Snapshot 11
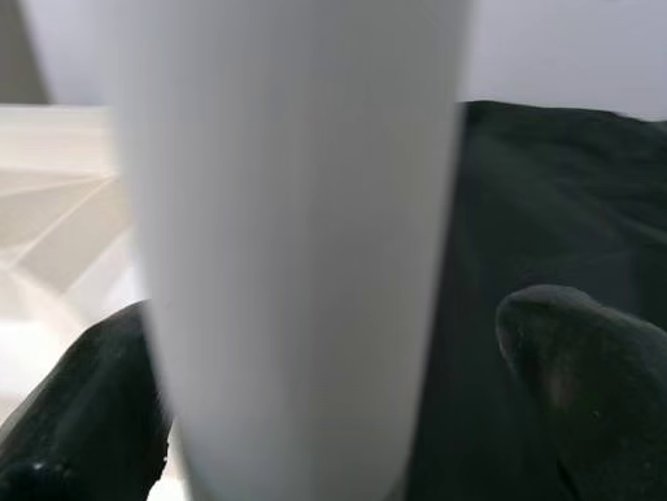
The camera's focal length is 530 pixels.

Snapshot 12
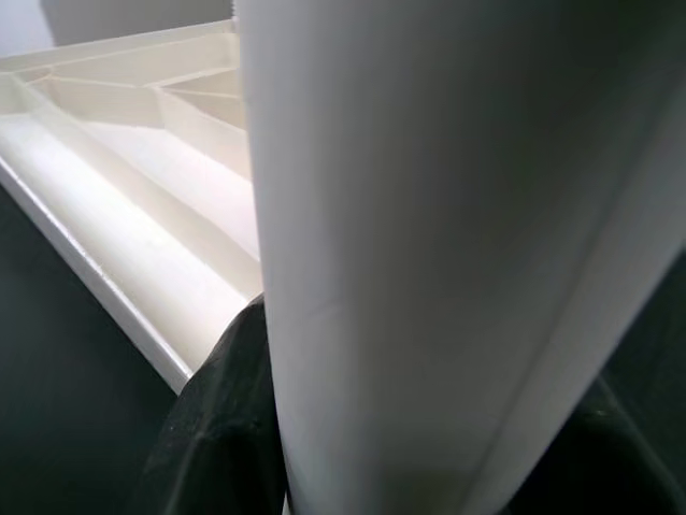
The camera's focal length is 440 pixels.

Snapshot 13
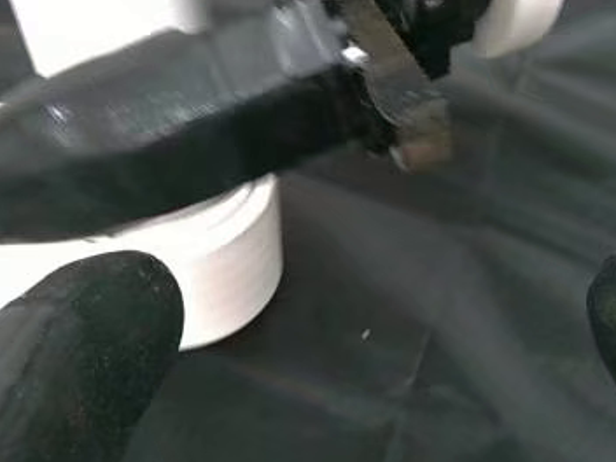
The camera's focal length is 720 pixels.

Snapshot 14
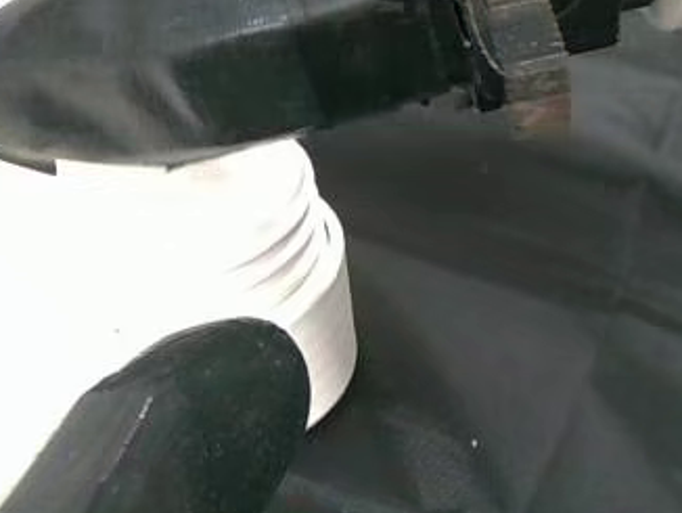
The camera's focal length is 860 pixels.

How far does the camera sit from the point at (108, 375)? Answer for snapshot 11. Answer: 6.5 cm
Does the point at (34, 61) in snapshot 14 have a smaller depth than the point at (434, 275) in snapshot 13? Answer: yes
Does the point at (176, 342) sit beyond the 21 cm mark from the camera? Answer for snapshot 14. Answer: no
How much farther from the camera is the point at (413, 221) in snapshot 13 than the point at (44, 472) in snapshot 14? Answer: 16.4 cm
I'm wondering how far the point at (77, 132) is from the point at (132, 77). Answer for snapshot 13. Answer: 1.0 cm
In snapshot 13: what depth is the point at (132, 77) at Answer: 9.2 cm
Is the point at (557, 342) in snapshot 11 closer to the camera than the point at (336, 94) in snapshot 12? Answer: no
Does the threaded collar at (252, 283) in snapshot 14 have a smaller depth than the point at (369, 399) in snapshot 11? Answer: no
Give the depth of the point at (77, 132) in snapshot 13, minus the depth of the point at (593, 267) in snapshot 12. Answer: 3.6 cm
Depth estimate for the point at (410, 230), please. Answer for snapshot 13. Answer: 22.9 cm
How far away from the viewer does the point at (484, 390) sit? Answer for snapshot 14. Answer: 20.2 cm
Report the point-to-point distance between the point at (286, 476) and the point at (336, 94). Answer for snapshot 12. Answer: 5.2 cm
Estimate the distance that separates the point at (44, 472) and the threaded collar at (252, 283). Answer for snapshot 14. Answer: 9.6 cm
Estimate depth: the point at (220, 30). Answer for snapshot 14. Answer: 9.5 cm
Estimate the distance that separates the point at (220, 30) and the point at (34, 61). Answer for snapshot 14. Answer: 2.3 cm
